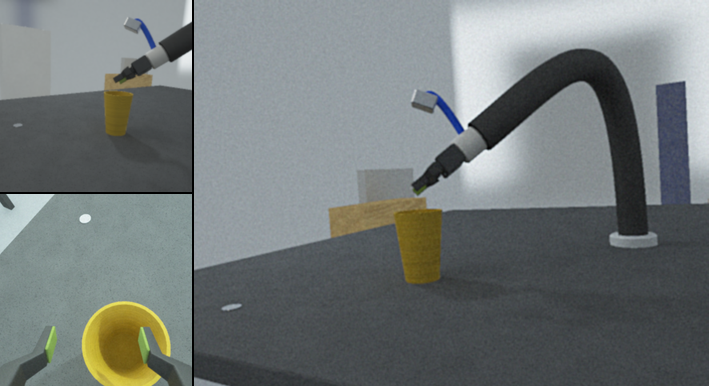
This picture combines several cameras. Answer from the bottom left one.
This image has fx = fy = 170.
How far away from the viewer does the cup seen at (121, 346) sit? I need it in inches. 10.1 in
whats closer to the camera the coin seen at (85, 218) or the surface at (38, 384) the surface at (38, 384)
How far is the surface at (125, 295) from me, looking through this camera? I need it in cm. 29.2 cm
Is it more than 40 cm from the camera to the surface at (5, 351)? nope
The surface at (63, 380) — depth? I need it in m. 0.254 m
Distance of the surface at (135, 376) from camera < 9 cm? nope
